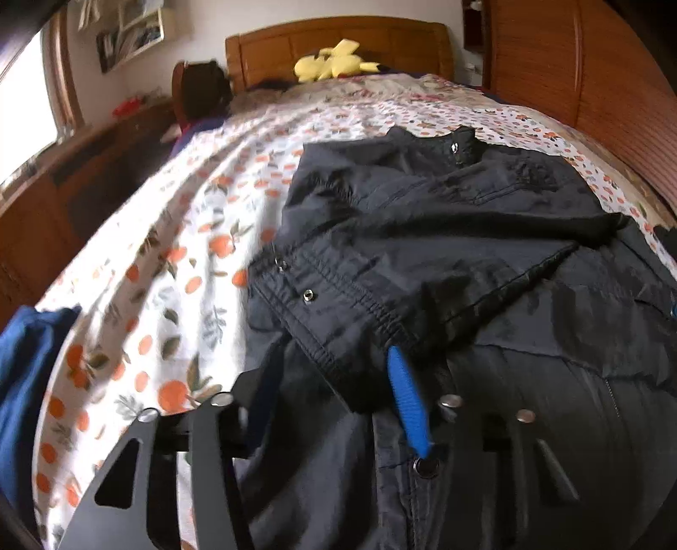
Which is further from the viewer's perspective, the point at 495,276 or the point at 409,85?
the point at 409,85

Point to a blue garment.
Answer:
[30, 364]

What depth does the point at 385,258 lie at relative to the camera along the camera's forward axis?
0.583 feet

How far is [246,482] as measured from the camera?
3.84 inches

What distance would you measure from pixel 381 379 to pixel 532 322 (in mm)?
117

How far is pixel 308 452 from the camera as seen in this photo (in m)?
0.116

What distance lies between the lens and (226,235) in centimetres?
26.7

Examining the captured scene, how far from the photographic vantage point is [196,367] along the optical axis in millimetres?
169

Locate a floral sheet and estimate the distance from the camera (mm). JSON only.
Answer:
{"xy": [178, 262], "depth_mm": 246}

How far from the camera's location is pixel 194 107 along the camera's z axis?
825 millimetres

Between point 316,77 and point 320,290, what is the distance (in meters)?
1.489

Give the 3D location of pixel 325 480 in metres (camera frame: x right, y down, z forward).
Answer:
(-0.006, 0.098, 0.104)

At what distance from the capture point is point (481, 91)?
3.352ft

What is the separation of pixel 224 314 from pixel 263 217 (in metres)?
0.130

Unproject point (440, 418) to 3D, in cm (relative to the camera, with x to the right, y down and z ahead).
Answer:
(3.3, 4.3, 7.1)

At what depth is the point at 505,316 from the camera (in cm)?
15.4

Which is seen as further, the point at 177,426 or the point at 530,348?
the point at 530,348

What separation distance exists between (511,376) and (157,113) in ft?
6.180

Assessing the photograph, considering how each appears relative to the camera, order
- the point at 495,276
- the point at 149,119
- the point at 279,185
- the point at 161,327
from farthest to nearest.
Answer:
1. the point at 149,119
2. the point at 279,185
3. the point at 161,327
4. the point at 495,276
